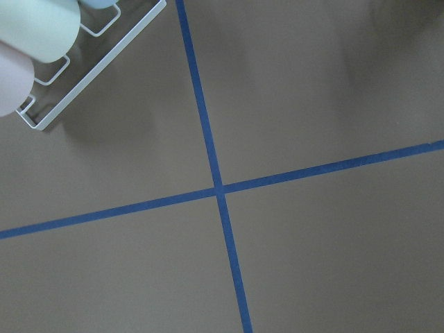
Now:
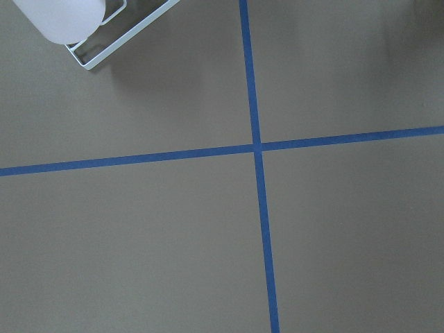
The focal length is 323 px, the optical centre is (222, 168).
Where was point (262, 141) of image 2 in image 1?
[223, 183]
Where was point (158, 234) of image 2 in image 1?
[126, 293]
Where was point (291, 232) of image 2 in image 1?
[265, 278]
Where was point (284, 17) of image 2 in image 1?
[232, 50]
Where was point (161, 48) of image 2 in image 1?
[110, 98]
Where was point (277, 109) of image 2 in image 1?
[236, 147]
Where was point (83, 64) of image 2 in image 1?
[35, 125]
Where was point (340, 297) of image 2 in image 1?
out of view
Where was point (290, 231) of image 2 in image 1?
[264, 278]
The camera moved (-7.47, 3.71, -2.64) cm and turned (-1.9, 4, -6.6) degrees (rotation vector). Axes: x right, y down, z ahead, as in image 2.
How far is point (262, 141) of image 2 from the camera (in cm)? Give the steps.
In image 1: (223, 183)
Lens distortion: small
Corrected for the turn = (223, 183) rotated by (1.9, -4, 6.6) degrees = (199, 171)
Disparity in x = 199 − 262 = -63 px
Pixels from centre = 199 − 222 = -23 px
Depth = (focal length × move right − pixels from centre × move ahead) / disparity = (323 × (-7.47) − (-23) × (-2.64)) / (-63) = (-2412.81 − 60.72) / (-63) = -2473.53 / (-63) = 39.3 cm
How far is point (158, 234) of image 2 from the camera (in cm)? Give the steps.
In image 1: (126, 293)
Lens distortion: small
Corrected for the turn = (126, 293) rotated by (1.9, -4, 6.6) degrees = (89, 271)
Disparity in x = 89 − 158 = -69 px
Pixels from centre = 89 − 222 = -133 px
Depth = (focal length × move right − pixels from centre × move ahead) / disparity = (323 × (-7.47) − (-133) × (-2.64)) / (-69) = (-2412.81 − 351.12) / (-69) = -2763.93 / (-69) = 40.1 cm
